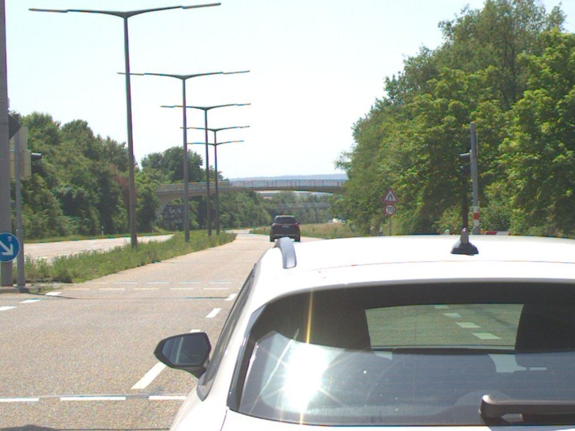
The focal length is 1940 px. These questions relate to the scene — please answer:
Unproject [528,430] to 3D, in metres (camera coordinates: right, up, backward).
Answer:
(0.53, -0.48, -4.30)

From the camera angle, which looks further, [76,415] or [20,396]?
[20,396]

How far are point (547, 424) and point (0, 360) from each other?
16.3 m

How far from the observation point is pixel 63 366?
19.5 meters

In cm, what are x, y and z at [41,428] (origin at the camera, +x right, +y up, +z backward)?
(-175, -151, -1386)

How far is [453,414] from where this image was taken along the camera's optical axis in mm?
4287

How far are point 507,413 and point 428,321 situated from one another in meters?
0.39

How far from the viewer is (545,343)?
470cm

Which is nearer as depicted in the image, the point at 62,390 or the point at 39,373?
the point at 62,390

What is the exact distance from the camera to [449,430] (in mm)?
4369

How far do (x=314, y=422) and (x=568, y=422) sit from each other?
1.91ft

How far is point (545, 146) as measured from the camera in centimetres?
6357

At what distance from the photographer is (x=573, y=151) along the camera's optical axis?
206 feet

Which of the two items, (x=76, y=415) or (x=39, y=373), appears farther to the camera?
(x=39, y=373)

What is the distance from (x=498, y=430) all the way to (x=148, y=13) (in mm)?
66244

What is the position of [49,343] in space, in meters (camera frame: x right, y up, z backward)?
(-2.79, -1.50, -22.93)

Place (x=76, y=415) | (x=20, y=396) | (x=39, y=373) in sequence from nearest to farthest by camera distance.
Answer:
(x=76, y=415)
(x=20, y=396)
(x=39, y=373)

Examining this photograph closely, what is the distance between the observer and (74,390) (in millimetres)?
16867

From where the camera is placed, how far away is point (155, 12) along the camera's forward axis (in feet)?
229

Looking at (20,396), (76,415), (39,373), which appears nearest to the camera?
(76,415)

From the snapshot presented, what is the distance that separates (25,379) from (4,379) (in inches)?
12.8

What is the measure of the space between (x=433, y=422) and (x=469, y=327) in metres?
0.40

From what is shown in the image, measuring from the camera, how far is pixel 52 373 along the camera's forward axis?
61.3 feet
